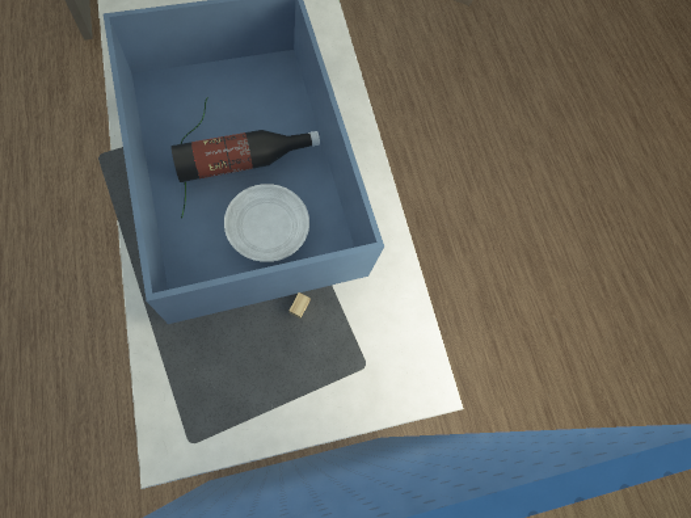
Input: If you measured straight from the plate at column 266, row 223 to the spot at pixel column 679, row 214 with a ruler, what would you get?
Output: I'd say 82.3 inches.
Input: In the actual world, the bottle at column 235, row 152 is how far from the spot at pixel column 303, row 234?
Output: Approximately 8.4 inches.
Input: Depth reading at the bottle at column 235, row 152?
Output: It's about 39.8 inches away.
